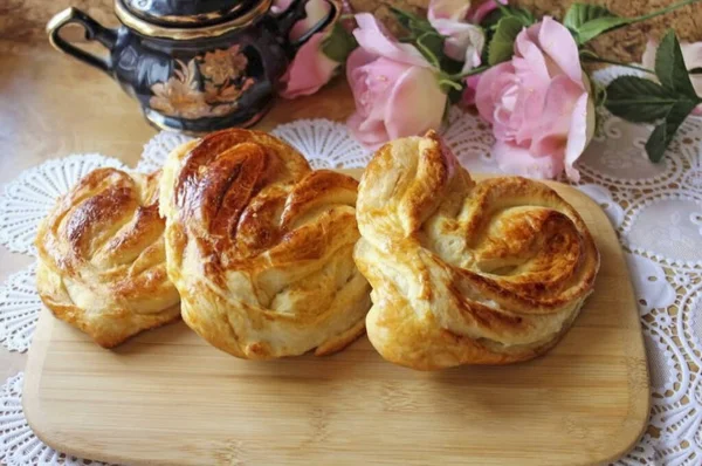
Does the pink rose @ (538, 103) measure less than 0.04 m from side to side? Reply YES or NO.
NO

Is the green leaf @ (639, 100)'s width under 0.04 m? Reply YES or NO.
YES

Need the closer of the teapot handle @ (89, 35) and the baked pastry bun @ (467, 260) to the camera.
baked pastry bun

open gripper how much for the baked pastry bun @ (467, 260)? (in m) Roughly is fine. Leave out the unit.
0.10

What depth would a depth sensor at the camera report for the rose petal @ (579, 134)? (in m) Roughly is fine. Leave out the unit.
0.62

